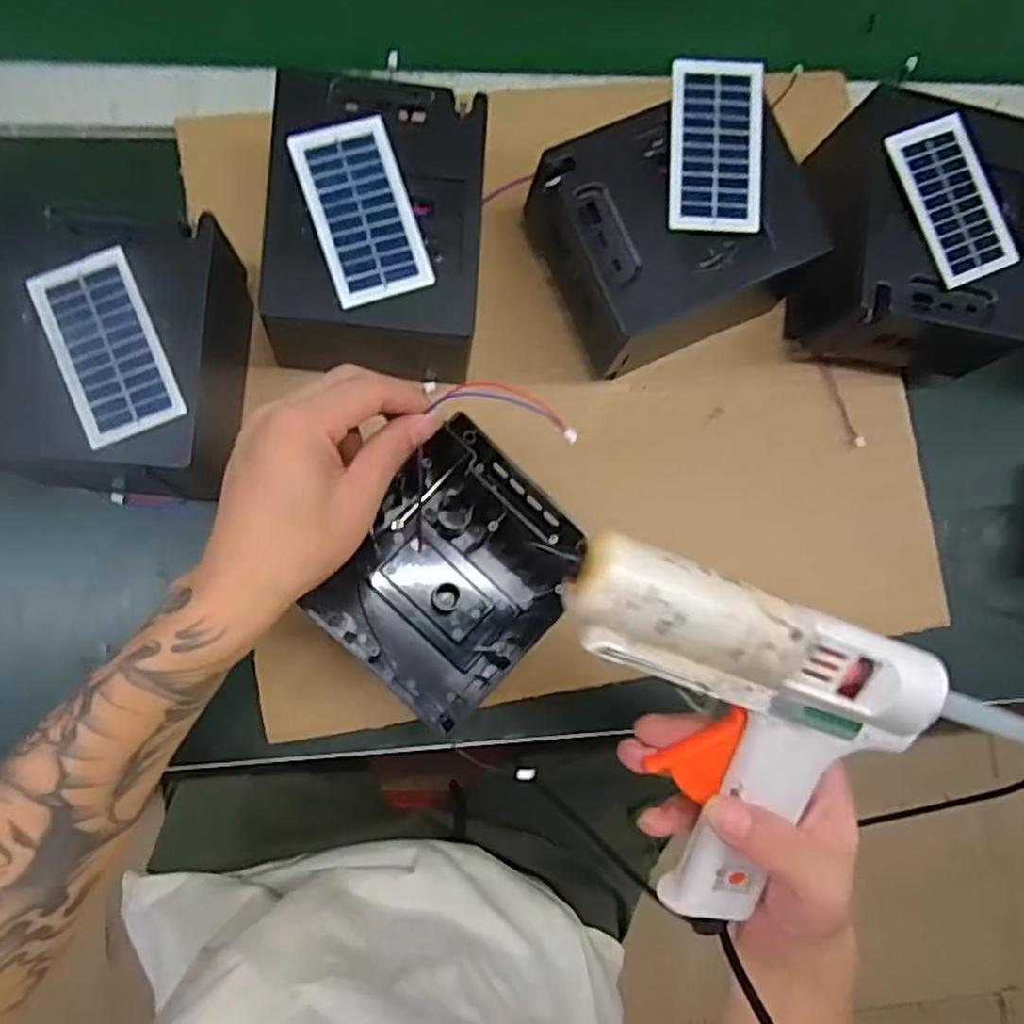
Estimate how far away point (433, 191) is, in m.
0.377
